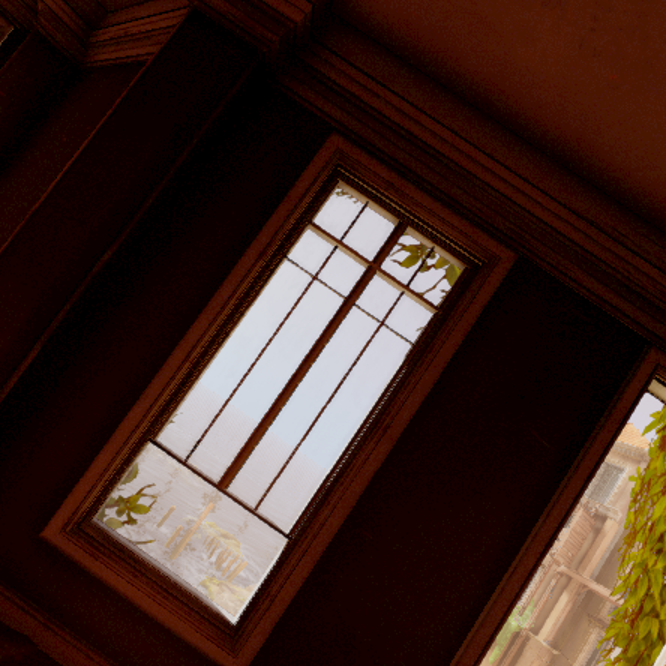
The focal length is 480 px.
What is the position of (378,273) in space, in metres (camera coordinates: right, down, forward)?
(0.26, -0.35, 3.03)

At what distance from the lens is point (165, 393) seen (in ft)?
8.38

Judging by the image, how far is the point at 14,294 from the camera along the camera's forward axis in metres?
2.35

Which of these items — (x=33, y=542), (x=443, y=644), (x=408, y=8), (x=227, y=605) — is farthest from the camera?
(x=227, y=605)

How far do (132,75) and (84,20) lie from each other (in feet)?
4.29

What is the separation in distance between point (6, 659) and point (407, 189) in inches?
128

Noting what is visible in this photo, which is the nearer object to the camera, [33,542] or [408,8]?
[33,542]

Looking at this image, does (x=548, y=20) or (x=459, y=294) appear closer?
(x=548, y=20)

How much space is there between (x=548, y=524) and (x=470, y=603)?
0.62 m

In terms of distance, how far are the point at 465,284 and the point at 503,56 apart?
45.6 inches

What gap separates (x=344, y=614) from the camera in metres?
2.52

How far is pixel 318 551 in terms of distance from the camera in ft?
8.26

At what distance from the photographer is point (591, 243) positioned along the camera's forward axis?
301 cm

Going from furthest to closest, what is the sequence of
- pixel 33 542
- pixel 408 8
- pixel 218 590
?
pixel 218 590 > pixel 408 8 > pixel 33 542

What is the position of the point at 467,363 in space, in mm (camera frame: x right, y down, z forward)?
(757, 194, 2886)

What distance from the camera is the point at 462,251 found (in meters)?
3.05

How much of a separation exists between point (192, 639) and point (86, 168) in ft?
8.47

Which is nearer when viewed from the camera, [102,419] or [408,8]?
[102,419]

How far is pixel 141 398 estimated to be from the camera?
2.53m

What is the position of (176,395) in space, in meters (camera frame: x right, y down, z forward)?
(-0.91, 0.36, 2.65)

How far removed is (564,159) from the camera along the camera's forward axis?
9.93 feet

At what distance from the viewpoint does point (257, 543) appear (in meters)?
62.2

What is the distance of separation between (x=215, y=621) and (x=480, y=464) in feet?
5.69
